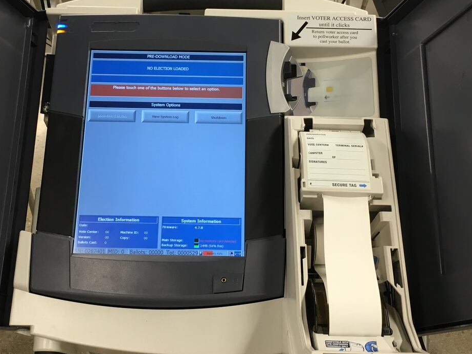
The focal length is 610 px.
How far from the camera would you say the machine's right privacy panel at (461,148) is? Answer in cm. 78.7 centimeters
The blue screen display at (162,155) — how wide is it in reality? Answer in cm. 22.9 centimeters
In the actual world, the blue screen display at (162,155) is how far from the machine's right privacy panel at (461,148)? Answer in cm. 40.1 centimeters
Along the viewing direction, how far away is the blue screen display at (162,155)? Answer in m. 0.867 meters
